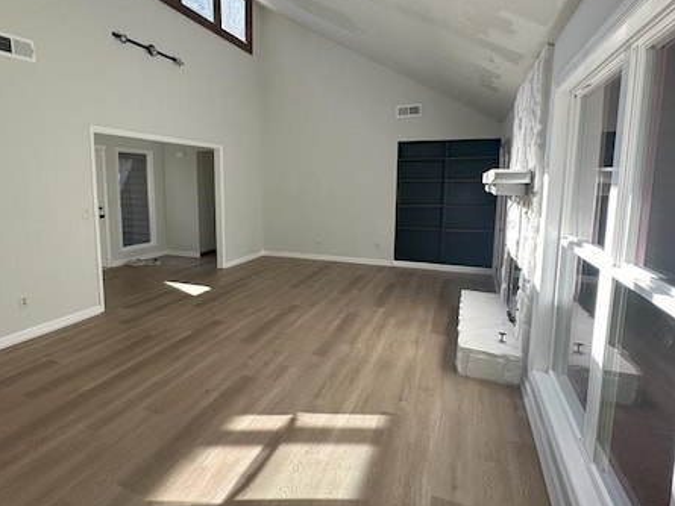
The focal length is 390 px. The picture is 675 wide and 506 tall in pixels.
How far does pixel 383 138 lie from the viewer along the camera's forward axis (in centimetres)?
665

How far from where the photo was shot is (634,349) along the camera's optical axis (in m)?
2.00

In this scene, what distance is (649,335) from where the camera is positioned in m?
1.91

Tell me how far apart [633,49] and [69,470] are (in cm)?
304

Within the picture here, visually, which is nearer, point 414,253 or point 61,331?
point 61,331

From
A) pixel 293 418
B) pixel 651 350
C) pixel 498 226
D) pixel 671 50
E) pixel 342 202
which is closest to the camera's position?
pixel 671 50

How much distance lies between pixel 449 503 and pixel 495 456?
47 cm

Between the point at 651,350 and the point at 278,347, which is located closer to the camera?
the point at 651,350

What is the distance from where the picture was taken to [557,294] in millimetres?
2540

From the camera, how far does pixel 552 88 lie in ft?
8.17

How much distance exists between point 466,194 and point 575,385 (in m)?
4.41

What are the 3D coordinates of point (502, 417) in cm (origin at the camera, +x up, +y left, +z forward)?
(-98, -97, 259)

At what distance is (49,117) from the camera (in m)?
3.26

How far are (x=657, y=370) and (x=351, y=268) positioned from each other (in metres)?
4.74

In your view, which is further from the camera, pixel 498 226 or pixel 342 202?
pixel 342 202

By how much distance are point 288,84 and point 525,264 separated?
545 cm

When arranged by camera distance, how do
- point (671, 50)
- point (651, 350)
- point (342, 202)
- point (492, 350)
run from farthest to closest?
point (342, 202) → point (492, 350) → point (651, 350) → point (671, 50)

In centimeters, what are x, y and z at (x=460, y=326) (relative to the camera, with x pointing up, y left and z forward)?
(-60, -100, 352)

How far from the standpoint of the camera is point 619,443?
1986 millimetres

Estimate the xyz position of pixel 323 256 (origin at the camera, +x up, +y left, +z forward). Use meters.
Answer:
(-0.05, 0.30, 7.24)

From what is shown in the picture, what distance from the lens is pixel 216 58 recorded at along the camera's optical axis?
18.4ft

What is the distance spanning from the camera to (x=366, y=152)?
6756 mm

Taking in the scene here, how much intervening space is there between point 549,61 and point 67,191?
4108 millimetres
